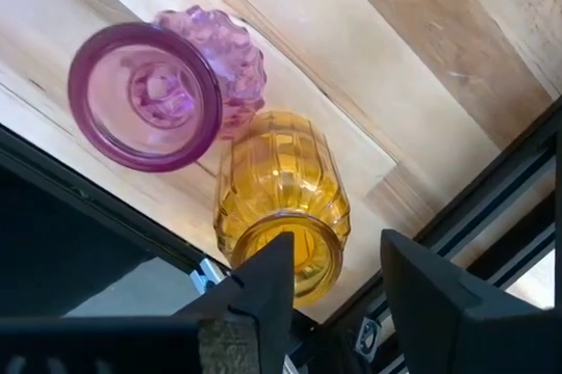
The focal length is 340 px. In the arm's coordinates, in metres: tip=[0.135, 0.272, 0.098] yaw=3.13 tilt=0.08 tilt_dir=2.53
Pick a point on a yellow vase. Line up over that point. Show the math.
Yellow vase: at (281, 195)
Where the gripper would land: (338, 236)
Gap right in the image ≈ -0.019 m
Gap up in the image ≈ 0.012 m
Image right, in the arm's axes = (cos(yaw), sin(yaw)) = (cos(3.13), sin(3.13)) = (-1.000, 0.012)
Image up, in the arm's axes = (-sin(yaw), cos(yaw)) = (-0.012, -1.000)
Move = gap right · image right + gap up · image up = -0.019 · (-1.000, 0.012) + 0.012 · (-0.012, -1.000) = (0.019, -0.012) m
Goal = tip + move = (0.135, 0.272) + (0.019, -0.012) = (0.154, 0.260) m
Length of the move = √(0.019² + (-0.012)²) = 0.022 m
Lined up to begin with (within 0.02 m)? 0.022 ≥ 0.02, so no
